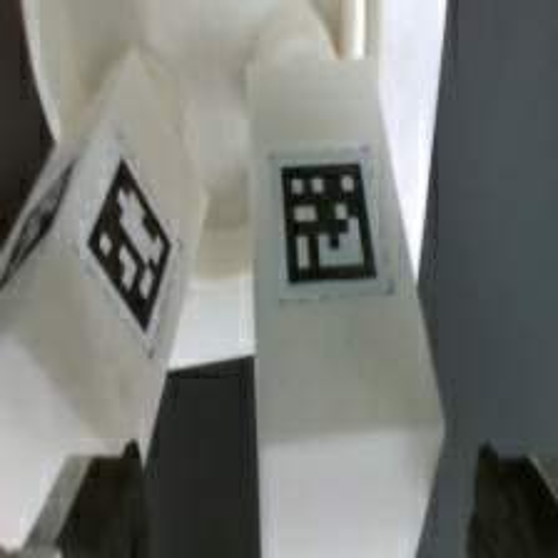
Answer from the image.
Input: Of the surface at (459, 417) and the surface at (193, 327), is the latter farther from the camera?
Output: no
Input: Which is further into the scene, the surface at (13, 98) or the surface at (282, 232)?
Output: Of the two, the surface at (13, 98) and the surface at (282, 232), the farther is the surface at (13, 98).
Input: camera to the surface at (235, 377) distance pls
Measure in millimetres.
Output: The distance from the camera to the surface at (235, 377) comes out to 207 millimeters.
